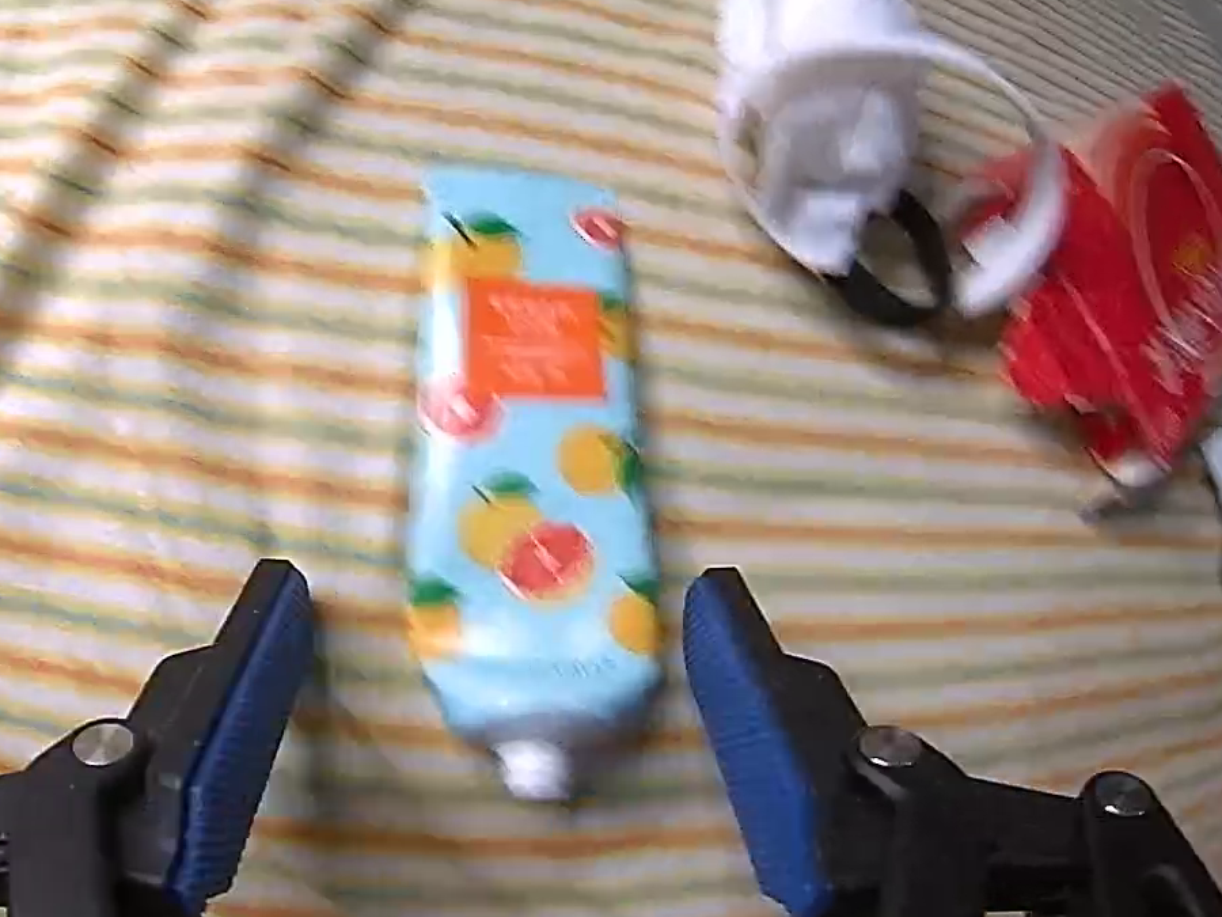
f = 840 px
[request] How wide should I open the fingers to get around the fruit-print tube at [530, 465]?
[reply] 0.037 m.
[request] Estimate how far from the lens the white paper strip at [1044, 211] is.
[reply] 0.144 m.
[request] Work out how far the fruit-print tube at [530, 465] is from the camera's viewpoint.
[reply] 0.129 m.
